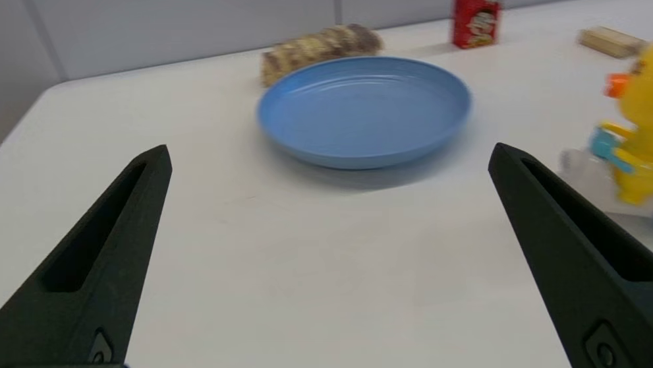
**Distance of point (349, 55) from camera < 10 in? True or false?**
false

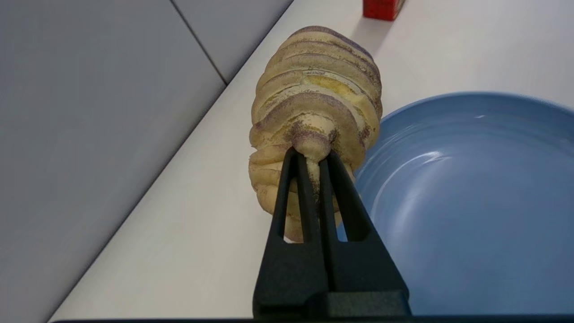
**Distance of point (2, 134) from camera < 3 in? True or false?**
false

